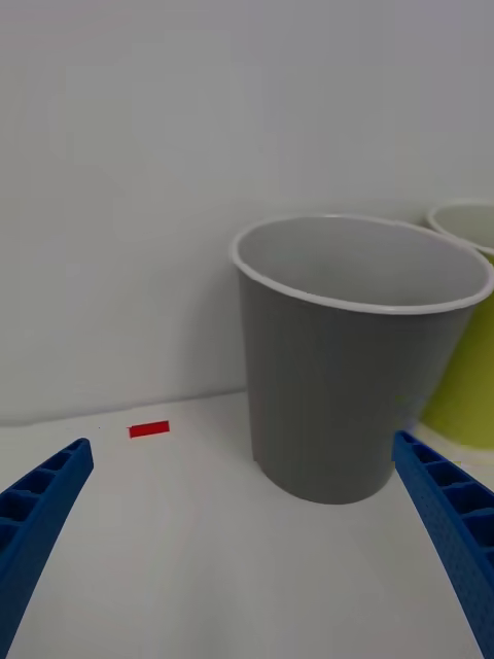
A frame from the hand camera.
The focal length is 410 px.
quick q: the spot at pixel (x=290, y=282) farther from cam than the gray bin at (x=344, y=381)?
yes

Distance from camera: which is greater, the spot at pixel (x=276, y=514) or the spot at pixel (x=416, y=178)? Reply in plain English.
Looking at the spot at pixel (x=276, y=514) and the spot at pixel (x=416, y=178), the one further back is the spot at pixel (x=416, y=178).

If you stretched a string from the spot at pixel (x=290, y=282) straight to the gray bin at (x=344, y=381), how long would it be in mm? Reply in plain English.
As the crow flies, the spot at pixel (x=290, y=282) to the gray bin at (x=344, y=381) is 156 millimetres.

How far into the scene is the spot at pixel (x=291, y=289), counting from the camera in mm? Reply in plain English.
Looking through the camera, the spot at pixel (x=291, y=289) is about 269 millimetres away.

